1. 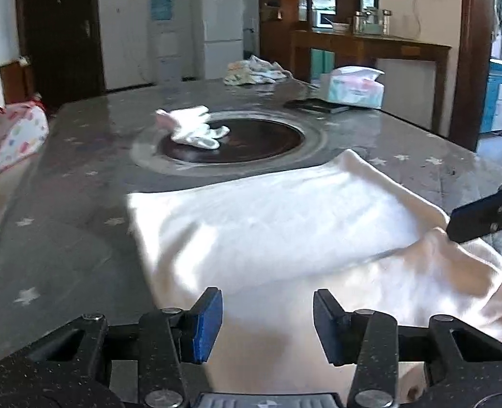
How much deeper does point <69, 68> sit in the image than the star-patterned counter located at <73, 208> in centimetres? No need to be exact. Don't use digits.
three hundred forty-one centimetres
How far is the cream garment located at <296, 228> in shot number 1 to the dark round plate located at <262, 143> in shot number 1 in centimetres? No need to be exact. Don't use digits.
twenty-six centimetres
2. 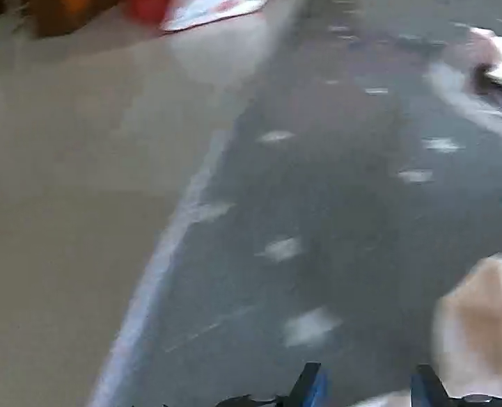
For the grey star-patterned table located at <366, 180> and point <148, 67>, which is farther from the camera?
point <148, 67>
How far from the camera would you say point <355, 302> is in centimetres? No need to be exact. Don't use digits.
twenty-eight centimetres
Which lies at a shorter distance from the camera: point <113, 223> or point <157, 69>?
point <113, 223>
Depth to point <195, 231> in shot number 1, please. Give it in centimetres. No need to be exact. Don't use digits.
thirty-two centimetres
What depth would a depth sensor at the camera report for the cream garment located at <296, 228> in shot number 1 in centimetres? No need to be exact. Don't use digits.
thirty-three centimetres
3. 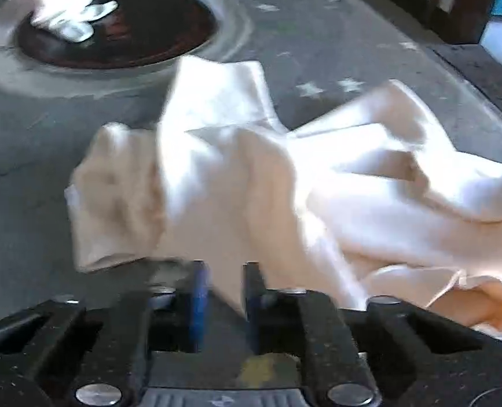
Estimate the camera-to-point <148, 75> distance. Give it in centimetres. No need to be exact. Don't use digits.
thirty-seven centimetres
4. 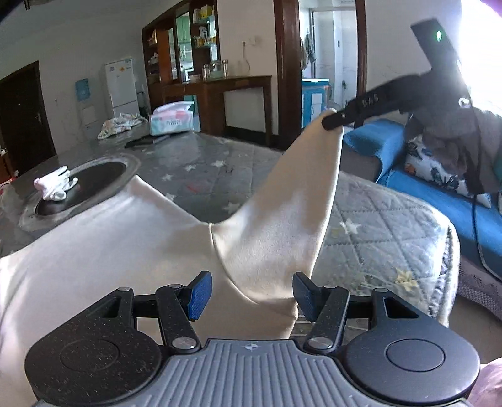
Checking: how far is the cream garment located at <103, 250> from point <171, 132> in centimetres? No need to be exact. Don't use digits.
forty-six centimetres
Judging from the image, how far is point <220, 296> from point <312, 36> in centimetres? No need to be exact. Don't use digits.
four hundred one centimetres
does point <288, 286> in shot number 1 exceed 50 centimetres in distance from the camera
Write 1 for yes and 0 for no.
0
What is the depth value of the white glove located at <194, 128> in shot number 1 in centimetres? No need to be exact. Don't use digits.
fifty-eight centimetres
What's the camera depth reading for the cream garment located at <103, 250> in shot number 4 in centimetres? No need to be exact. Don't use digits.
twenty-two centimetres
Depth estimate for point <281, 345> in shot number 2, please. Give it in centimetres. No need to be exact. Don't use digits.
twenty-six centimetres
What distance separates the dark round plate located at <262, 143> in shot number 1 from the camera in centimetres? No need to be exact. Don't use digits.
fifty-six centimetres
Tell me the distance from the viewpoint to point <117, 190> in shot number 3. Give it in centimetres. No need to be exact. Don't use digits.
twenty-five centimetres
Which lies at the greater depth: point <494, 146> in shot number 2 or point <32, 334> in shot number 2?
point <32, 334> in shot number 2
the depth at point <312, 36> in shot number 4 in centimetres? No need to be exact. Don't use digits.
two hundred seventy-two centimetres
